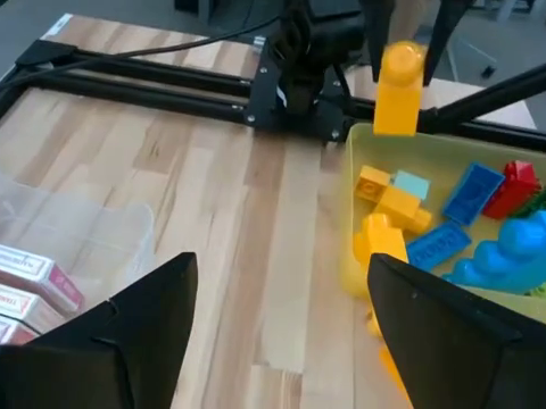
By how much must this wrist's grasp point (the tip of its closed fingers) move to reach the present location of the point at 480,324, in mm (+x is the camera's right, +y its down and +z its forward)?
(32, 1, -44)

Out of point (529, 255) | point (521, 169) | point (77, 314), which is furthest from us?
point (521, 169)

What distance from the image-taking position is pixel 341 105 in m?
0.48

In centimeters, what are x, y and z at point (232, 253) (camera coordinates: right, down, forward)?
(-4.2, 5.0, 37.3)

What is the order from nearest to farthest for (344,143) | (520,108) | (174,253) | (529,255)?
(529,255)
(174,253)
(344,143)
(520,108)

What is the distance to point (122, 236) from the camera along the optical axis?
1.205 ft

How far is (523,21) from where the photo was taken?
269.5 cm

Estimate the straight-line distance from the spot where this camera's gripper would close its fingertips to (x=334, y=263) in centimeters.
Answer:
28.2

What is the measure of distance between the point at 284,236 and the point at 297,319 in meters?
0.09

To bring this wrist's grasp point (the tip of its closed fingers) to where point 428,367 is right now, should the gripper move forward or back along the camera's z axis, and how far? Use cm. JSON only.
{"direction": "back", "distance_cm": 3.2}

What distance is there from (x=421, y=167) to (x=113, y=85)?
41.5cm

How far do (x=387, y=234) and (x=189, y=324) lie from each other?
0.27 meters

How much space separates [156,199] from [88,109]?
0.18 meters

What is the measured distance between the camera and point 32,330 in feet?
0.83

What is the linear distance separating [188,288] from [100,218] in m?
0.33

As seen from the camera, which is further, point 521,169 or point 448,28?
point 521,169

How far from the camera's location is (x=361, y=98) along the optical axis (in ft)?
1.73

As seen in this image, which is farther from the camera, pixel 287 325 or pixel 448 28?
pixel 287 325

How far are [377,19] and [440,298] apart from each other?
246 millimetres

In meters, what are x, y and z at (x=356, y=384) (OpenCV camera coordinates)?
(0.071, 0.153, 0.314)

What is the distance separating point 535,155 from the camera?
422mm

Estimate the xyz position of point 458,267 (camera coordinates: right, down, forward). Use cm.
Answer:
(16.5, 5.6, 33.4)

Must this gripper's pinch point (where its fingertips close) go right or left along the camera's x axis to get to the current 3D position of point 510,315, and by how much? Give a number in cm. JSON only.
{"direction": "right", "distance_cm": 3.9}

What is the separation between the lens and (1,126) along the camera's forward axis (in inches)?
17.11

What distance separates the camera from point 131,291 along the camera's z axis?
0.08 metres

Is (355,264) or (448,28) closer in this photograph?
(448,28)

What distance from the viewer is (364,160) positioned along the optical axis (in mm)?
460
